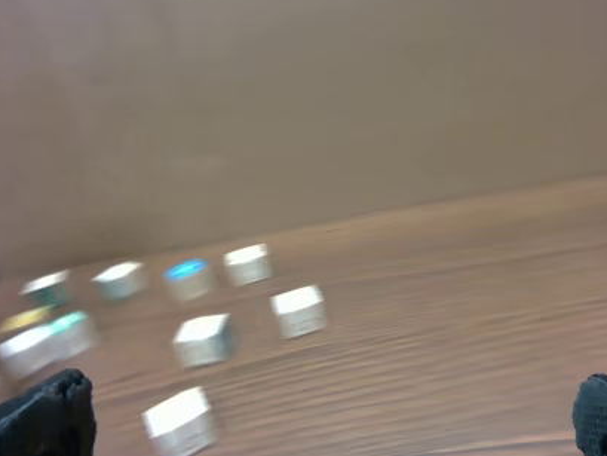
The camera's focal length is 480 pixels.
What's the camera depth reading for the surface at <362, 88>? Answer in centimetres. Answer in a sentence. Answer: I'd say 56.2 cm.
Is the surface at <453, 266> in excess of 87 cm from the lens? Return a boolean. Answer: false
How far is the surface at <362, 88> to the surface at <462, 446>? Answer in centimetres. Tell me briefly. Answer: ~40.5 cm
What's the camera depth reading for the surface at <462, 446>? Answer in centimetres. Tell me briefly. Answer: 29.1 cm, roughly.
